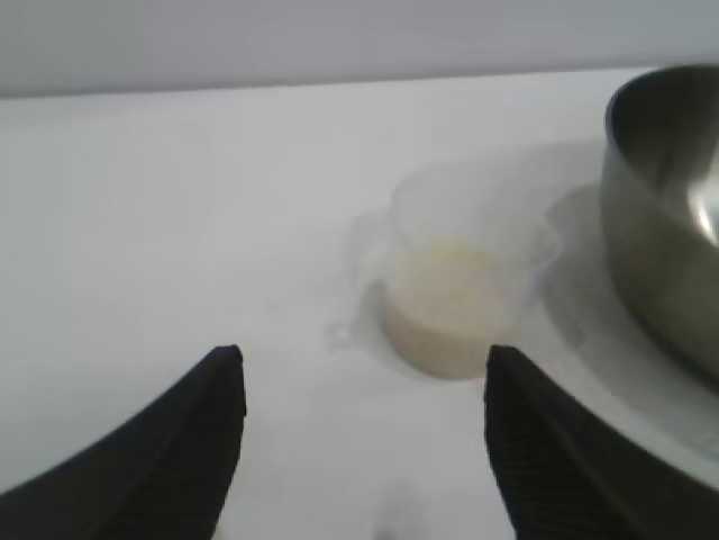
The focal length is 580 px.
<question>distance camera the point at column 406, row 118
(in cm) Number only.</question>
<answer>43.7</answer>
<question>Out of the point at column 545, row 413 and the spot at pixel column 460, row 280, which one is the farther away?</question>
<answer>spot at pixel column 460, row 280</answer>
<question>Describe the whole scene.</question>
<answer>A blurry view shows a pale surface with a small clear cup holding something cream or beige. A shiny metal pot or bowl is partly in view on the right. Two black gripper fingers reach in from the bottom of the photo.</answer>
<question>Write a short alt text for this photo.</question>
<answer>Two black gripper fingers point toward a clear cup with pale contents beside a metal vessel on a white surface.</answer>
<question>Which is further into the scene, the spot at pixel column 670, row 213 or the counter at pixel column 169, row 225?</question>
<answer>counter</answer>
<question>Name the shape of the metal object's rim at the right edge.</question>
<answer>Round, a curved rim</answer>
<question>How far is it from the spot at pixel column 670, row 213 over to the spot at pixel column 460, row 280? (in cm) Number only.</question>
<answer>11.2</answer>
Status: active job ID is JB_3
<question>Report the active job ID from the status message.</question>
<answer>The active job ID is JB_3.</answer>
